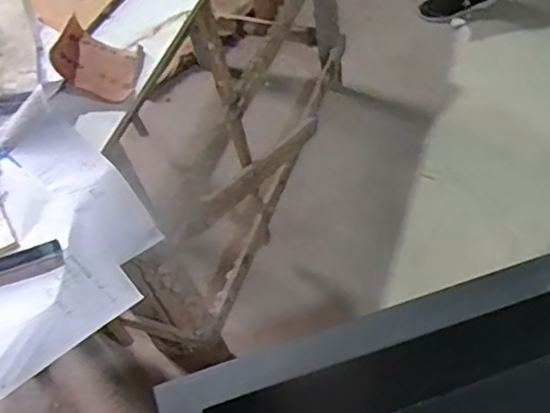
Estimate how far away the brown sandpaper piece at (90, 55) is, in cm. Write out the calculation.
Edge pixels: (53, 44), (136, 83)
Real size: about 12.5 cm
Size in the image = sqrt((136 - 53)^2 + (83 - 44)^2) = 92 px
Focal length: about 610 px
Distance from the camera = focal length * real size / size in the image = 610 * 12.5 / 92 = 82.9 cm
